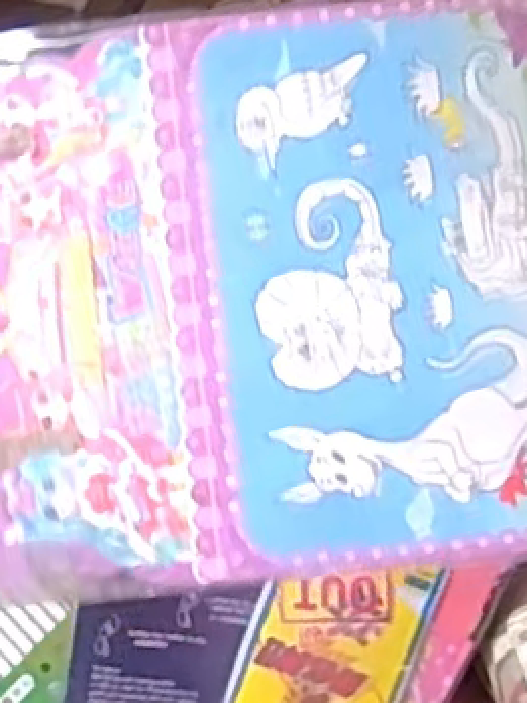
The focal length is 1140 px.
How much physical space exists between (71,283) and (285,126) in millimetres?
80

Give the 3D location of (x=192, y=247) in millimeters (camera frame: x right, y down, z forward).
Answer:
(-22, -31, 340)

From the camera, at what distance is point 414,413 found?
34.5 centimetres

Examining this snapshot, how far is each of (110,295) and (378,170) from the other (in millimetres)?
89

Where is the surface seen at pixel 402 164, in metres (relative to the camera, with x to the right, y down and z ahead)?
(0.041, -0.056, 0.342)

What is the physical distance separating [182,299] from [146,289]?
11 mm

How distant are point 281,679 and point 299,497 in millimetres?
429

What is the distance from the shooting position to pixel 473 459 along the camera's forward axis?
34.7 centimetres

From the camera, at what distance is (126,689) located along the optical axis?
73.1 centimetres

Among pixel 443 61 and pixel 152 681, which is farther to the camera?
pixel 152 681

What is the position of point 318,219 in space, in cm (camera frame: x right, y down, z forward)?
(1.6, -4.0, 34.0)

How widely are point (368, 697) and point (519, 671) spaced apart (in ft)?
0.321

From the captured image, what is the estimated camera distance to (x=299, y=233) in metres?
0.341

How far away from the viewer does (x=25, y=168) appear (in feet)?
1.112

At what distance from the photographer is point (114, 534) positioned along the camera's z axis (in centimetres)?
34.3

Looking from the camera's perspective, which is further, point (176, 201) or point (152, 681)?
point (152, 681)

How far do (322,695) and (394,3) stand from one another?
516mm

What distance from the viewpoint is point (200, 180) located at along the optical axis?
339 millimetres

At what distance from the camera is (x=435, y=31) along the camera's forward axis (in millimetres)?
343

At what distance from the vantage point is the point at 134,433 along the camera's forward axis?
0.342 m
